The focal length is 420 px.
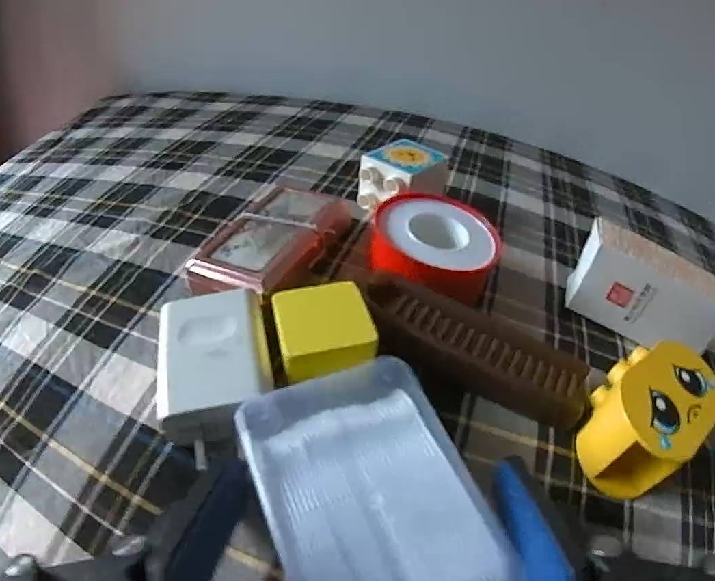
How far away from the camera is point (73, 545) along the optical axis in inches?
3.50

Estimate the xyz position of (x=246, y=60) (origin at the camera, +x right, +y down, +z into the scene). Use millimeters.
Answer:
(-110, -235, 366)

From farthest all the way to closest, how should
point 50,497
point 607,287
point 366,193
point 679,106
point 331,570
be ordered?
point 679,106, point 366,193, point 607,287, point 50,497, point 331,570

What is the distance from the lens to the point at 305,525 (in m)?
0.09

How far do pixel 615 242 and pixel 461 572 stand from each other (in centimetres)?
14.6

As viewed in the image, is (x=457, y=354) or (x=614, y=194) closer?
(x=457, y=354)

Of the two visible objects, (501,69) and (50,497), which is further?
(501,69)

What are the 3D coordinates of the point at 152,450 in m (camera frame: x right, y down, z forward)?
(-0.068, 0.050, 0.118)

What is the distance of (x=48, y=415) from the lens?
0.12 metres

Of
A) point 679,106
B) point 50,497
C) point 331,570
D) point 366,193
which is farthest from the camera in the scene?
point 679,106

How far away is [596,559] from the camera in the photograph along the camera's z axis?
0.06 m

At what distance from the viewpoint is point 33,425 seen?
0.12 meters

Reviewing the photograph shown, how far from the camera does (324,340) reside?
12.5cm

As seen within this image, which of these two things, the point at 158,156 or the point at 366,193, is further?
the point at 158,156

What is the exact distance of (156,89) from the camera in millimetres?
410

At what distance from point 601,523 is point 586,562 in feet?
0.20

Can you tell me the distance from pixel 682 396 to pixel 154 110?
17.96 inches

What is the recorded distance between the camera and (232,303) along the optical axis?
0.451ft

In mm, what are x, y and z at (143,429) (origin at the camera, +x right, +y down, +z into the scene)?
(-73, 45, 123)

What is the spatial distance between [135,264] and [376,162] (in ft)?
0.42

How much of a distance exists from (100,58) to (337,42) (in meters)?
0.32

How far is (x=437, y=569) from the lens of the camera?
0.08 metres
